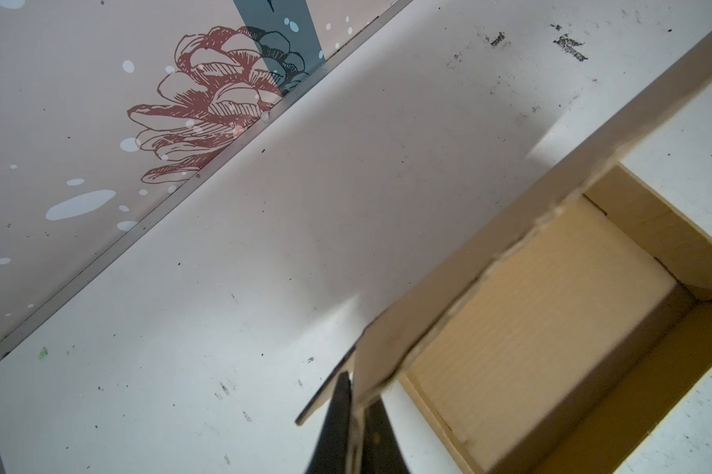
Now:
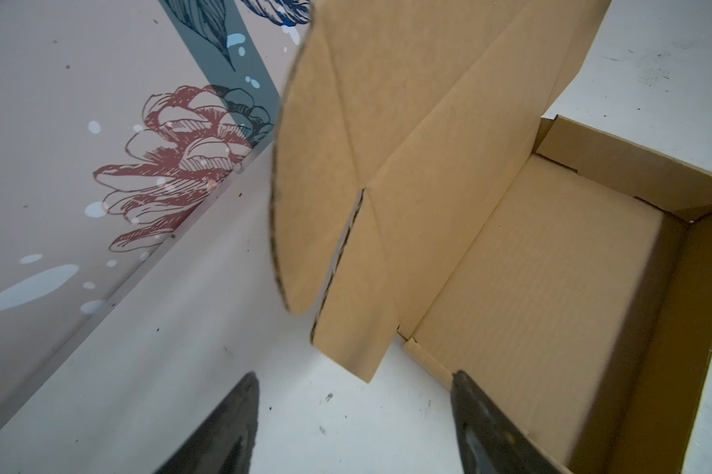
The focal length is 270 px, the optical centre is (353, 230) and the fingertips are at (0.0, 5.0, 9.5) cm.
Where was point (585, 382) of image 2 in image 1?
[530, 414]
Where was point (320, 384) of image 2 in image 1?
[306, 348]
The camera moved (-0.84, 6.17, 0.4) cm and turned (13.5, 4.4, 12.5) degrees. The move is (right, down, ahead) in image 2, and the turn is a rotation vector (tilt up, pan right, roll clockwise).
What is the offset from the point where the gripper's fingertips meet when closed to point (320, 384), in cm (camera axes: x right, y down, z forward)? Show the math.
Match in image 1: (306, 348)
Lens distortion: small
Corrected for the turn = (306, 348) rotated by (-13.5, -4.4, -12.5) degrees = (314, 448)
Disparity in y = 448 - 384 = 64 px
Pixels from centre = 448 - 230 = 218 px
Depth = (focal length · move down - pixels from centre · move ahead) / disparity = (270 · 6.17 - 218 · 0.4) / 64 = (1665.9 - 87.2) / 64 = 1578.7 / 64 = 24.7 cm
Right of the camera ≈ -3.0 cm
Down from the camera ≈ 13.2 cm
From the fingertips = (right, down, depth) - fingertips = (-3.0, 13.2, 24.7) - (0.0, 5.0, 9.5) = (-3.0, 8.2, 15.2) cm
Would closing now pinch that exact spot? no
